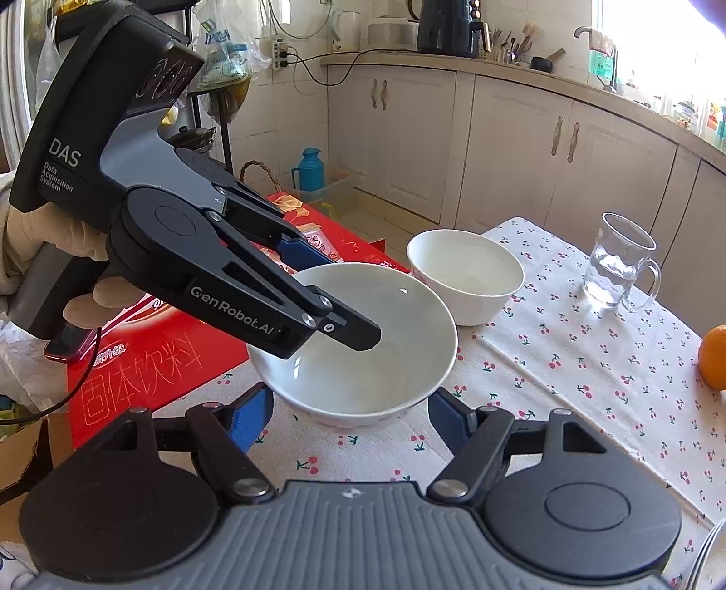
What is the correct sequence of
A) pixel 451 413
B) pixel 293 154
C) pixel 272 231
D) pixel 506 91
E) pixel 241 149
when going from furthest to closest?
pixel 293 154, pixel 241 149, pixel 506 91, pixel 272 231, pixel 451 413

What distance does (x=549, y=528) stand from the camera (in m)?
0.040

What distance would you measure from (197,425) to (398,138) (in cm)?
153.0

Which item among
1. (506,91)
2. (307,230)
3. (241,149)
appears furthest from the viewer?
(241,149)

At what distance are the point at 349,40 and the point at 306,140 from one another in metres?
0.595

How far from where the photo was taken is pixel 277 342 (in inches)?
4.58

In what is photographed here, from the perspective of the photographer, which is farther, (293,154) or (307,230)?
(293,154)

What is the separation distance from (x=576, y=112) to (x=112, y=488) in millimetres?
1213

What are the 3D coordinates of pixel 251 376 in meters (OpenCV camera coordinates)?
(-0.081, 0.052, 0.259)

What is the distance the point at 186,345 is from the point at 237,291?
25.7cm

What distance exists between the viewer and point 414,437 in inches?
8.75

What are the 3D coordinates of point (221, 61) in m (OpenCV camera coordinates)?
(-0.406, -0.777, 0.776)

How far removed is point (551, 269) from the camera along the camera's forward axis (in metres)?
0.384

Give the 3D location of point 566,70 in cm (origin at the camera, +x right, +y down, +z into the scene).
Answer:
(94.2, -106.0, 96.9)

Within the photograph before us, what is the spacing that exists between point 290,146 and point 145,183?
1.690 meters

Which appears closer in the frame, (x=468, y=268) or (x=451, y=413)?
(x=451, y=413)

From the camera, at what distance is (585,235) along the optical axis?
0.925m

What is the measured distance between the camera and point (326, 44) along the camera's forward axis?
4.298 ft

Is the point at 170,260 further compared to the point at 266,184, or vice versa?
the point at 266,184

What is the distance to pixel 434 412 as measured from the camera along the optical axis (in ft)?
0.417

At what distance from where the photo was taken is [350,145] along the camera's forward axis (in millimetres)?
1602

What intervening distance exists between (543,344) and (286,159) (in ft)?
5.339

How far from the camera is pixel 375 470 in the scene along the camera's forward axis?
0.669ft
